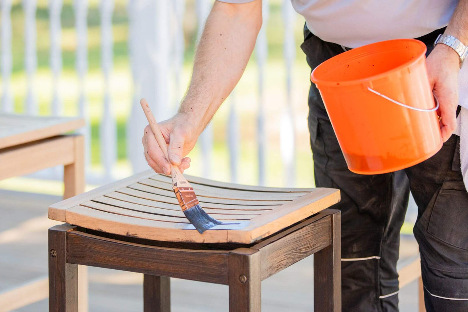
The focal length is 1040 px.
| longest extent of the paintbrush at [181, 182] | 0.24 meters. |
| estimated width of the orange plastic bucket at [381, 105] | 0.21 meters. |
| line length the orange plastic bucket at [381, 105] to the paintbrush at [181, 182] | 0.36 meters. |
